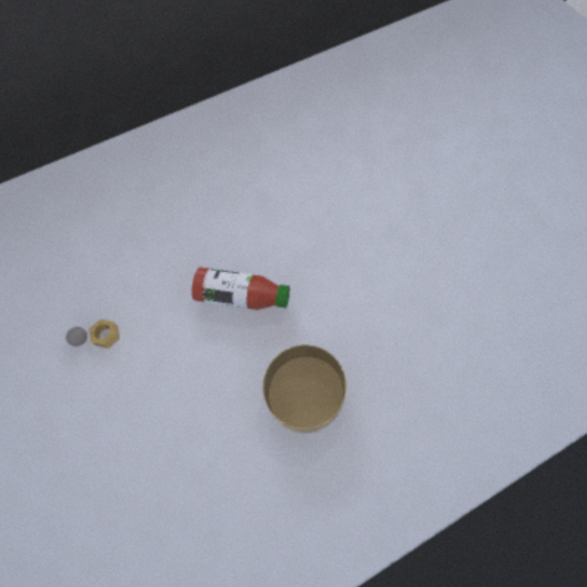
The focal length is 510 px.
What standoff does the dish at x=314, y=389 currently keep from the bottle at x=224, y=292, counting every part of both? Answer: 6.1 cm
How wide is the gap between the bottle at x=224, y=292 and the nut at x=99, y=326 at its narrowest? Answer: 10.7 cm
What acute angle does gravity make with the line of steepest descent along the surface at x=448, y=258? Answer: 90 deg
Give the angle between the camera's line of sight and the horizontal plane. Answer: 66 deg
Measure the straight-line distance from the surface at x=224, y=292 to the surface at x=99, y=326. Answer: 17.2 cm
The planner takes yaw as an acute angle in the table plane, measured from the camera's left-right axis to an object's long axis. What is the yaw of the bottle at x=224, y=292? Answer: 11 deg
